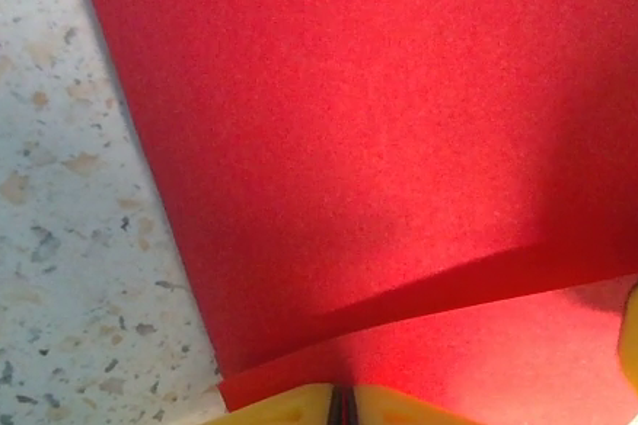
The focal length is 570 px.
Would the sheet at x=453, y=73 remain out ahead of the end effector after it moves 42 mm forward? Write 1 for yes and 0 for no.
0
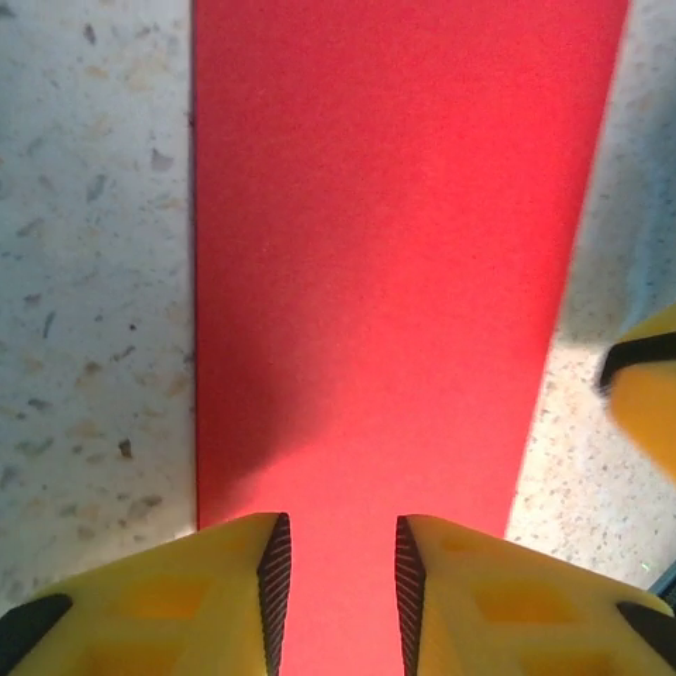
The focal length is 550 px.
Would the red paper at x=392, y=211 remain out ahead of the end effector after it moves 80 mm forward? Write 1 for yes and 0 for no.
0
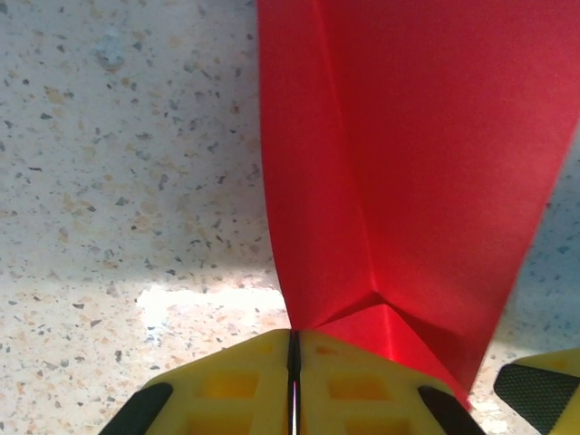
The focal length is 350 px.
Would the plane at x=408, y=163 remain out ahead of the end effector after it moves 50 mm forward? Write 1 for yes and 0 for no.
0
